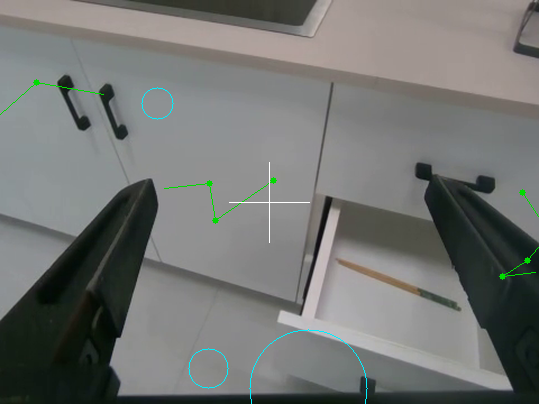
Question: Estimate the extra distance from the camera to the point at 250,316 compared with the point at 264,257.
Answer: roughly 195 mm

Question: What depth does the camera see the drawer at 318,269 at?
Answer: roughly 569 mm

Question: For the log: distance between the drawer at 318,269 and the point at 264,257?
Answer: roughly 268 mm

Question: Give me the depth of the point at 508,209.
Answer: roughly 531 mm

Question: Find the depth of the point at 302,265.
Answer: roughly 800 mm

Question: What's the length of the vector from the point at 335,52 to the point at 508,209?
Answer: roughly 338 mm

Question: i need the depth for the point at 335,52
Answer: roughly 460 mm

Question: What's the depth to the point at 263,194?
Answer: roughly 663 mm

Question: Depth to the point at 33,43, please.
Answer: roughly 544 mm

